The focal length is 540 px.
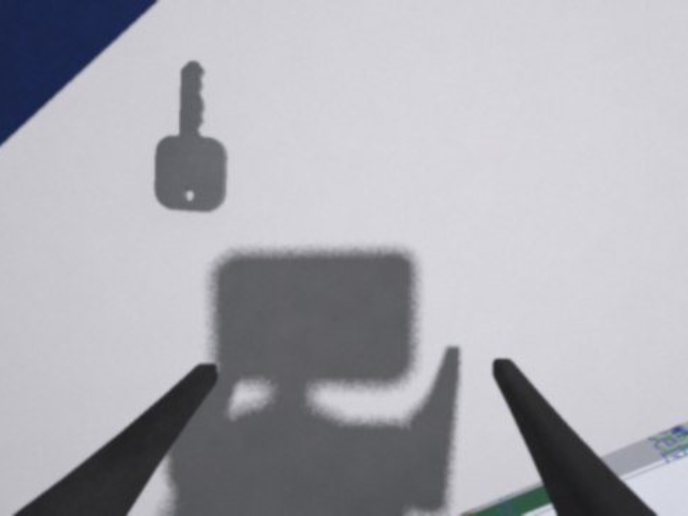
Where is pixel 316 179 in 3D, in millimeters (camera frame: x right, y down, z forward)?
(-9, -27, 185)

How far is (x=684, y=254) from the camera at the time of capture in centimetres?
16.0

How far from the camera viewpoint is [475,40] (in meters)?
0.170

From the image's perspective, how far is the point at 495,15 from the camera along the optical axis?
6.61 inches

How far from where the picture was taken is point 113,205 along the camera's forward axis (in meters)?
0.202

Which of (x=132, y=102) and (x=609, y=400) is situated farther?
(x=132, y=102)

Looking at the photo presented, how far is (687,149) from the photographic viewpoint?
158 millimetres

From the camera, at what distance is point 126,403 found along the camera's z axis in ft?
0.680

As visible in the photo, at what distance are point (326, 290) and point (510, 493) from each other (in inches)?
3.66

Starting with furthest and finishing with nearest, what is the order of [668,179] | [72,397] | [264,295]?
[72,397], [264,295], [668,179]

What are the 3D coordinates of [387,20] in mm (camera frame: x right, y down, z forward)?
(14, -78, 176)

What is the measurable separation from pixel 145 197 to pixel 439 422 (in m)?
0.131

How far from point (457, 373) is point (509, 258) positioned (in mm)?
42

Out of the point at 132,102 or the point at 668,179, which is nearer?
the point at 668,179

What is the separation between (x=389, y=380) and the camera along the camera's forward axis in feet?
0.605

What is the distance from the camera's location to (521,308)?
0.567 feet

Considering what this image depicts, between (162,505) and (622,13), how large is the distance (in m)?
0.232
